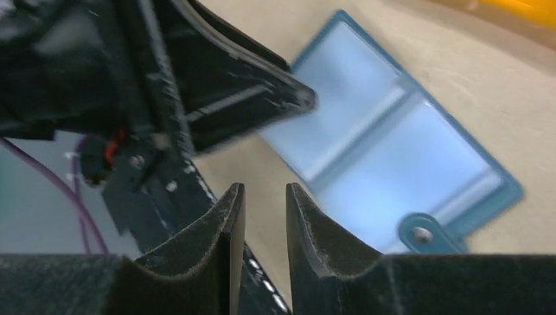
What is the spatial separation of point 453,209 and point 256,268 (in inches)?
6.18

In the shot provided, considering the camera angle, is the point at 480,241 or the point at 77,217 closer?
the point at 480,241

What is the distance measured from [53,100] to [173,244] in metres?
0.138

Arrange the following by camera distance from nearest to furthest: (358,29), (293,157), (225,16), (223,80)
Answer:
(223,80), (358,29), (293,157), (225,16)

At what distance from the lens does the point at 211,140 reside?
202mm

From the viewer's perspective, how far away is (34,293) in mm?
31

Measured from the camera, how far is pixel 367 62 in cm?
24.5

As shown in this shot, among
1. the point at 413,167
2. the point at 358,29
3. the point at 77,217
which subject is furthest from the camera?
the point at 77,217

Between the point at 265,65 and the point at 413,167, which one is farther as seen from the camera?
the point at 413,167

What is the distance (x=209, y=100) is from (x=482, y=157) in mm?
148

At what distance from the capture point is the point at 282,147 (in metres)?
0.286

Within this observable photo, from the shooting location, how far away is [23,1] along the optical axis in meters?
0.176

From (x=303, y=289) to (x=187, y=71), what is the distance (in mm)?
129

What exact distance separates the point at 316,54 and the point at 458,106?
0.102 metres

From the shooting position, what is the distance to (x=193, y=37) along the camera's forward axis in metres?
0.173

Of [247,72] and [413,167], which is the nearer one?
[247,72]

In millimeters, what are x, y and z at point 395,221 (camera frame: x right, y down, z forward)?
(71, 39, 230)

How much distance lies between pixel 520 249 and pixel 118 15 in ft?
0.748

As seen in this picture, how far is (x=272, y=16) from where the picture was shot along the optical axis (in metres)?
0.310

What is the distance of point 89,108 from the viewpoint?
0.196 m

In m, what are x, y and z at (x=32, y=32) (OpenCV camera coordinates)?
(-0.113, -0.057, 0.167)

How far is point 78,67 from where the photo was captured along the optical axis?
0.175 metres

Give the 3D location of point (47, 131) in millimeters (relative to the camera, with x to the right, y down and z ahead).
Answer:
(-212, -24, 336)
